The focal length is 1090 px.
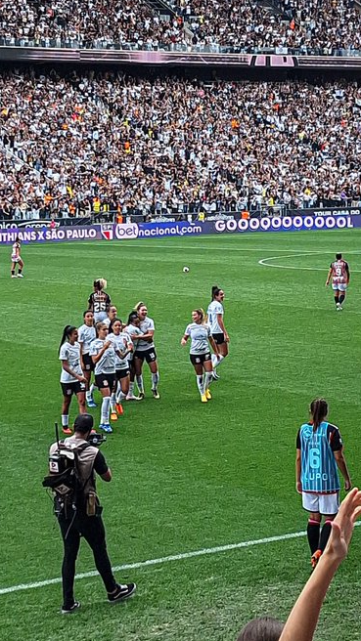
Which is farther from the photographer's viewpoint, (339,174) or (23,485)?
(339,174)

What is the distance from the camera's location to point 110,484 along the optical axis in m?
13.9

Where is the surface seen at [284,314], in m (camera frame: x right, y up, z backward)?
(2.61, 0.16, -27.63)

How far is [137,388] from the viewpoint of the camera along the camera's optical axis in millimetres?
19407

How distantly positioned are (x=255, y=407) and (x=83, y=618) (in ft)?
27.1

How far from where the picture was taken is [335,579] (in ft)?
34.7

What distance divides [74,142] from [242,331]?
41.2 m

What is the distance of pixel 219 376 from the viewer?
66.7 feet

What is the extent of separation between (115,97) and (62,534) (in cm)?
6110

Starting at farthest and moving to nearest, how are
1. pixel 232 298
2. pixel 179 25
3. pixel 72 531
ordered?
pixel 179 25, pixel 232 298, pixel 72 531

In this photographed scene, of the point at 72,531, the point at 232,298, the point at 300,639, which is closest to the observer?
the point at 300,639

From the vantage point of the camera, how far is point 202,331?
18103mm

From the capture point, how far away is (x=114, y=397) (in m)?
17.8

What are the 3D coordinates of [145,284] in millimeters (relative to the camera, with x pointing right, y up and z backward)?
(-1096, 1112, -33902)

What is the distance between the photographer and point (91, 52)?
67966 mm

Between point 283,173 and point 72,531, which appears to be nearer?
point 72,531

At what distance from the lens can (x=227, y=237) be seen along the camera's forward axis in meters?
54.4

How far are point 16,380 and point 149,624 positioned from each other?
11571mm

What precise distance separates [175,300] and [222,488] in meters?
17.1

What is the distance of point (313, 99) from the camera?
75518 millimetres

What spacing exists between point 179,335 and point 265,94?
52308mm

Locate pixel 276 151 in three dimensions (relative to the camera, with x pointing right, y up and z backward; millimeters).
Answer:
(6030, 10626, -68663)

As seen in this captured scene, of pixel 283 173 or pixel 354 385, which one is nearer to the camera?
pixel 354 385
